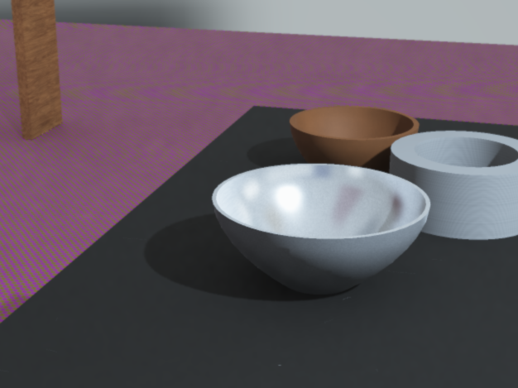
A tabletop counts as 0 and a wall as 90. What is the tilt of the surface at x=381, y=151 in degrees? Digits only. 72
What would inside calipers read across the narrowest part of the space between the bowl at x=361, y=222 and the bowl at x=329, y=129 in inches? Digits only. 3.9
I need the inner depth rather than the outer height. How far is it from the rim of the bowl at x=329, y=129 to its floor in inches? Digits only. 1.5
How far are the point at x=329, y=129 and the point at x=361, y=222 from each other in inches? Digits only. 8.6
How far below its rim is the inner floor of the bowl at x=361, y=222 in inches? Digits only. 2.1
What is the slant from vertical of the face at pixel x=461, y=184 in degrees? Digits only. 0
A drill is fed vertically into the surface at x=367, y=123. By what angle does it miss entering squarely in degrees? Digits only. 70
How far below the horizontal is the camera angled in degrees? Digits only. 20
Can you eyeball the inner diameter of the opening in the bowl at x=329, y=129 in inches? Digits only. 3.9
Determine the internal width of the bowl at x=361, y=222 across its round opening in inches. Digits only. 5.1
